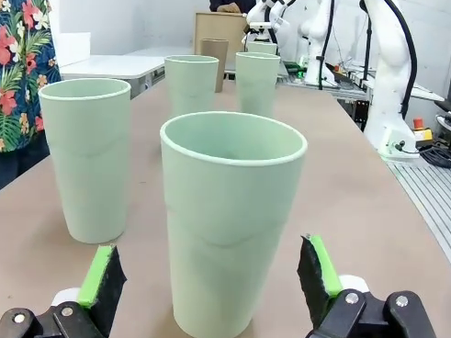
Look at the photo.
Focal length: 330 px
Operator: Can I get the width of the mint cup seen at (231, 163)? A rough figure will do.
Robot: 7 cm
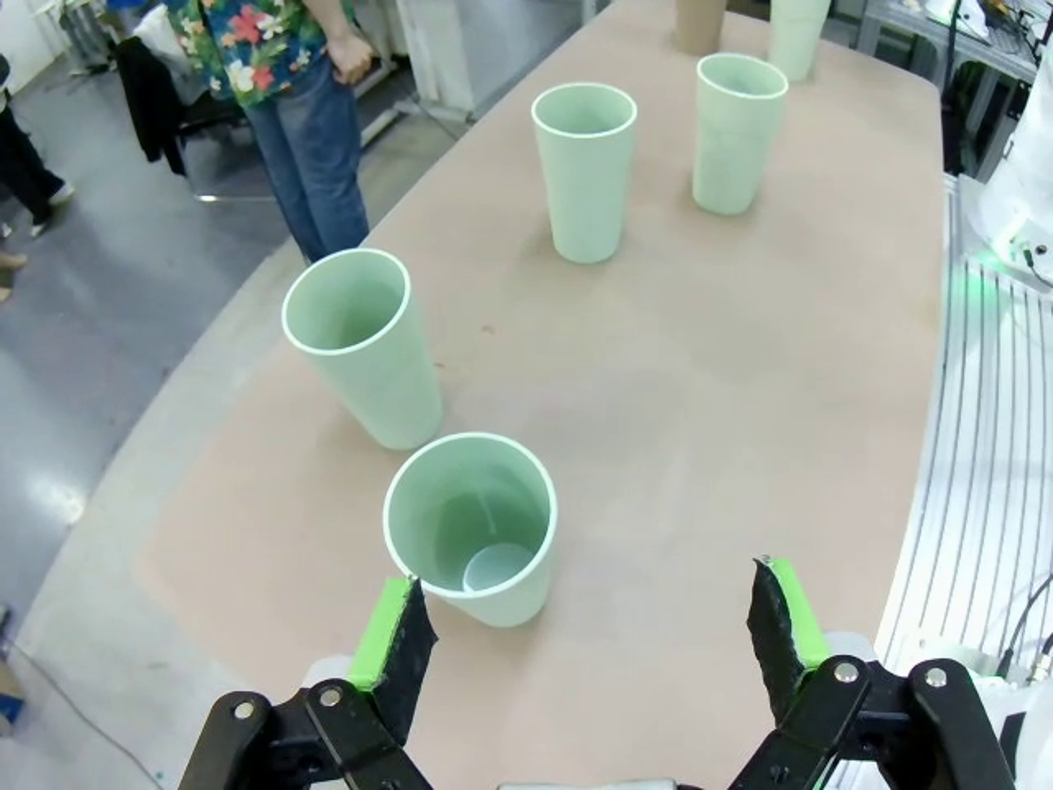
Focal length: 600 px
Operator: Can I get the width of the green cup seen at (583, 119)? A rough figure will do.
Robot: 7 cm
